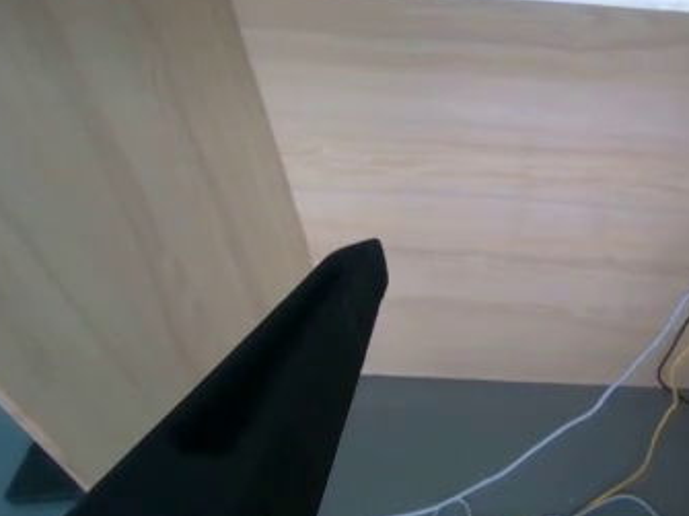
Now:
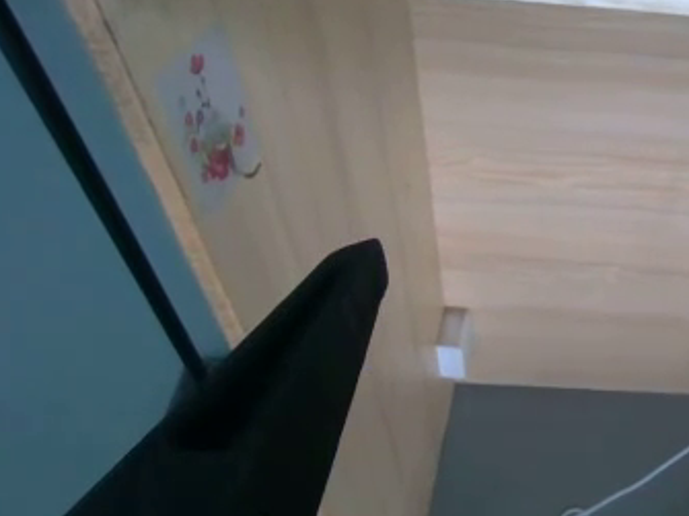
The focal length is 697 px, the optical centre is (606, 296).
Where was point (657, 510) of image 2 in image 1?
[536, 498]
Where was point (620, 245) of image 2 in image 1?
[483, 232]
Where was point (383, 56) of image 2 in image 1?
[179, 39]
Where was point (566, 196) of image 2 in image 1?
[420, 182]
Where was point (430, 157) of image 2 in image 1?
[279, 143]
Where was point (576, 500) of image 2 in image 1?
[457, 487]
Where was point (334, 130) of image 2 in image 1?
[83, 106]
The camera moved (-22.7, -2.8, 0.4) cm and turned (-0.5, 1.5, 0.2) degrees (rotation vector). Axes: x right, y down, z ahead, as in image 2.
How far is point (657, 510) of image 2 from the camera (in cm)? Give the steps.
Match in image 1: (536, 498)
Lens distortion: small
Without the rotation = (536, 498) rotated by (0.5, -1.5, -0.2) degrees = (518, 492)
Disparity in x = 518 - 657 = -139 px
Pixels from centre = 518 - 606 = -88 px
Depth = (focal length * move right - pixels from centre * move ahead) / disparity = (697 * (-22.7) - (-88) * 0.4) / (-139) = (-15821.9 - (-35.2)) / (-139) = -15786.7 / (-139) = 113.6 cm
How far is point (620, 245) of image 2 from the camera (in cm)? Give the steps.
Match in image 1: (483, 232)
Lens distortion: small
Without the rotation = (483, 232) rotated by (0.5, -1.5, -0.2) degrees = (464, 226)
Disparity in x = 464 - 620 = -156 px
Pixels from centre = 464 - 606 = -142 px
Depth = (focal length * move right - pixels from centre * move ahead) / disparity = (697 * (-22.7) - (-142) * 0.4) / (-156) = (-15821.9 - (-56.8)) / (-156) = -15765.1 / (-156) = 101.1 cm
